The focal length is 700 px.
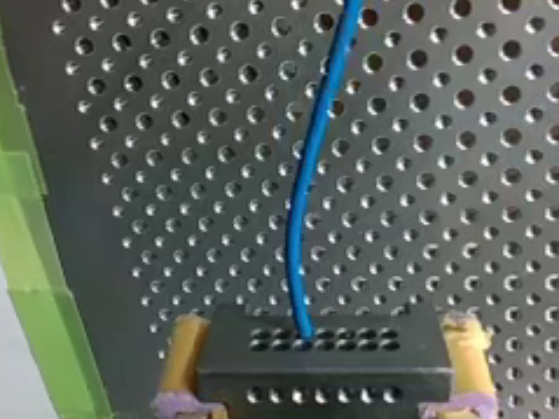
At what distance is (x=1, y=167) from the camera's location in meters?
0.40

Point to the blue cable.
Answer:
(305, 174)

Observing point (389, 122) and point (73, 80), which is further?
point (73, 80)

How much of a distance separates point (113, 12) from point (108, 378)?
0.24m

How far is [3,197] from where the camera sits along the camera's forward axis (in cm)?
40.8

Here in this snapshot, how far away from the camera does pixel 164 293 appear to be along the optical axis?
41.5cm

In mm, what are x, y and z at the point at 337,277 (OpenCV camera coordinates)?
(32, 37, 381)

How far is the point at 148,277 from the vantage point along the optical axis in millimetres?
412

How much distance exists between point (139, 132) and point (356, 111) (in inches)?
4.50

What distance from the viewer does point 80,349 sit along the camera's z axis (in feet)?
1.48

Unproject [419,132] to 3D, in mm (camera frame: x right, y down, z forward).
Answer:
(67, -37, 333)

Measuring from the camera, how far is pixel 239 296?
404 mm

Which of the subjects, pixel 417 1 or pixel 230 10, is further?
pixel 230 10

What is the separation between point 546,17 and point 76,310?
1.017ft

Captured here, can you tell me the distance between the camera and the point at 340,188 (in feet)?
1.17

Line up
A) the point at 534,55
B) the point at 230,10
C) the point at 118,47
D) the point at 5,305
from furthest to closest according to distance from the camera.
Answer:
1. the point at 5,305
2. the point at 118,47
3. the point at 230,10
4. the point at 534,55

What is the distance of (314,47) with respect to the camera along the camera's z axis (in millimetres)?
326

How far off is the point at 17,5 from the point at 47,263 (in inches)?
5.84

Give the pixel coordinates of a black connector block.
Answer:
[323, 359]
